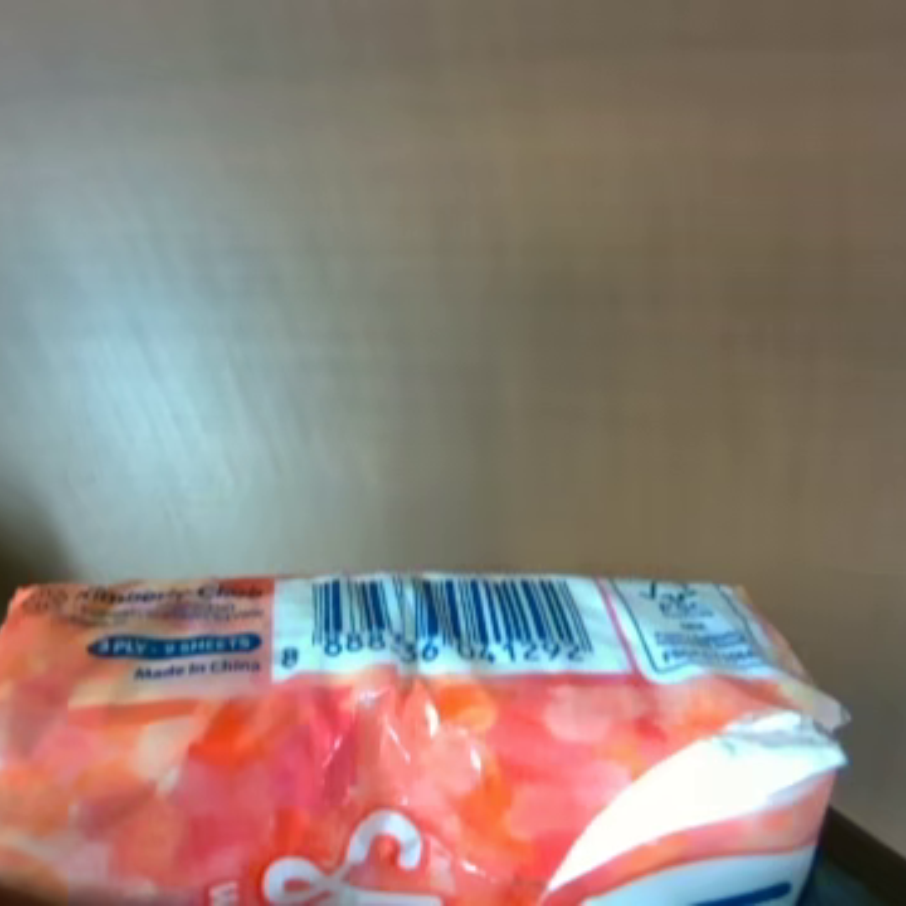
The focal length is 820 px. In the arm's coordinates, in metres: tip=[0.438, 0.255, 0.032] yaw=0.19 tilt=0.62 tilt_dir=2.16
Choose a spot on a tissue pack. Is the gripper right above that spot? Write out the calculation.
Tissue pack: pixel (378, 758)
Where the gripper would land: (380, 750)
Error right in the image ≈ 0.010 m
Error up in the image ≈ 0.007 m
Image right, in the arm's axes = (cos(yaw), sin(yaw)) = (cos(0.19), sin(0.19)) = (0.982, 0.189)
Image up, in the arm's axes = (-sin(yaw), cos(yaw)) = (-0.189, 0.982)
Move = error right * image right + error up * image up = 0.010 * (0.982, 0.189) + 0.007 * (-0.189, 0.982) = (0.008, 0.009) m
Target = tip + move = (0.438, 0.255) + (0.008, 0.009) = (0.446, 0.264) m
Length of the move = sqrt(0.008^2 + 0.009^2) = 0.012 m
Lined up (within 0.02 m)? 0.012 < 0.02, so yes
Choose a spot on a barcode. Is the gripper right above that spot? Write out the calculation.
Barcode: pixel (441, 620)
Where the gripper would land: (380, 750)
Error right in the image ≈ 0.013 m
Error up in the image ≈ 0.017 m
Image right, in the arm's axes = (cos(yaw), sin(yaw)) = (cos(0.19), sin(0.19)) = (0.982, 0.189)
Image up, in the arm's axes = (-sin(yaw), cos(yaw)) = (-0.189, 0.982)
Move = error right * image right + error up * image up = 0.013 * (0.982, 0.189) + 0.017 * (-0.189, 0.982) = (0.010, 0.019) m
Target = tip + move = (0.438, 0.255) + (0.010, 0.019) = (0.448, 0.274) m
Length of the move = sqrt(0.010^2 + 0.019^2) = 0.021 m
Lined up (within 0.02 m)? 0.021 >= 0.02, so no
